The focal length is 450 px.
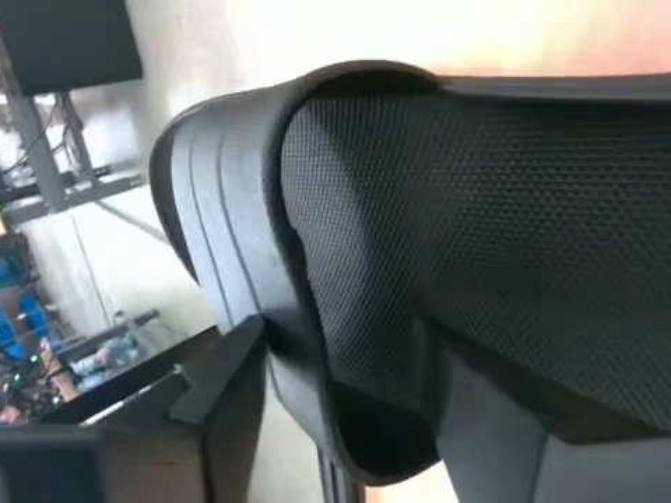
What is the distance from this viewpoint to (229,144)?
0.101 meters

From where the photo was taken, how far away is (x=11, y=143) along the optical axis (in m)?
2.307

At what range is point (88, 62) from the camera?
1973 mm

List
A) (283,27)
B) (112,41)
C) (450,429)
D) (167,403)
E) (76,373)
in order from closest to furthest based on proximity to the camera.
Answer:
1. (167,403)
2. (450,429)
3. (283,27)
4. (112,41)
5. (76,373)

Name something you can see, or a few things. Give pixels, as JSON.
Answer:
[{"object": "slide", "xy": [450, 252]}]

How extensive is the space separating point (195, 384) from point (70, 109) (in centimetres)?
288.2

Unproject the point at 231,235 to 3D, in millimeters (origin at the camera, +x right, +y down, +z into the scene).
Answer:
(-25, -4, 108)

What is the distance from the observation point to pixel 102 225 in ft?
11.548

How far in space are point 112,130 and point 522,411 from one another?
306.5cm

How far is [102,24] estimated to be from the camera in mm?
1994

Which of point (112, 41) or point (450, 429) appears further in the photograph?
point (112, 41)

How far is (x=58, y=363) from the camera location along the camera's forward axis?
111.58 inches

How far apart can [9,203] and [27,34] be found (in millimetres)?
958

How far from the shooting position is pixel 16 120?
2.076m

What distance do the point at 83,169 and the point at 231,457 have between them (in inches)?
116.06

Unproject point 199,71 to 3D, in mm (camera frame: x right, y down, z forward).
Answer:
(-566, -744, 1836)

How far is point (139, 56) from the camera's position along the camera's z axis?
7.018 ft

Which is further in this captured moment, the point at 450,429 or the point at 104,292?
the point at 104,292
